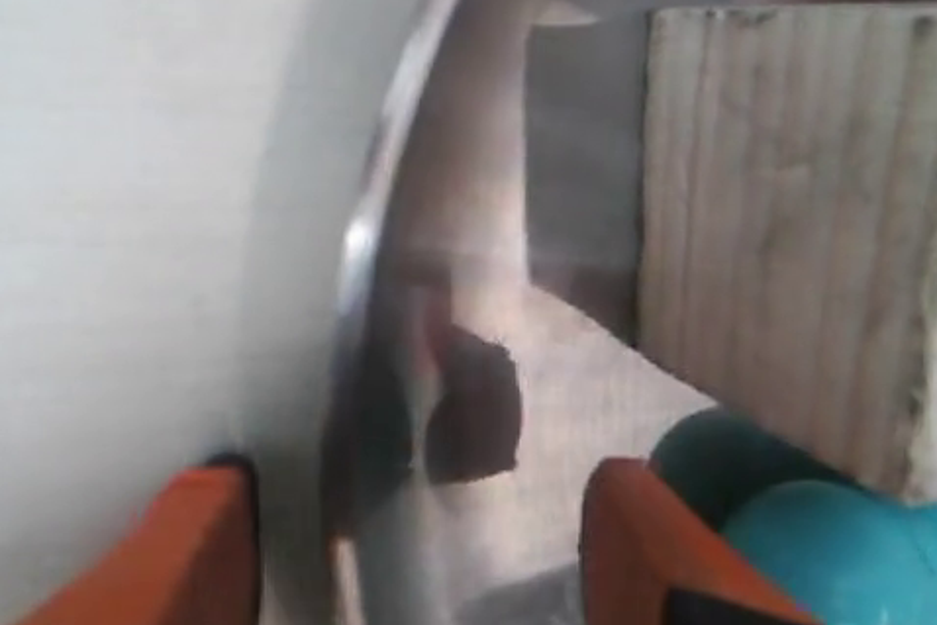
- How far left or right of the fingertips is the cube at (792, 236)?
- 40 mm right to line up with the cube at (792, 236).
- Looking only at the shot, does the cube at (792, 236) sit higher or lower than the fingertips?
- The cube at (792, 236) is higher in the shot.
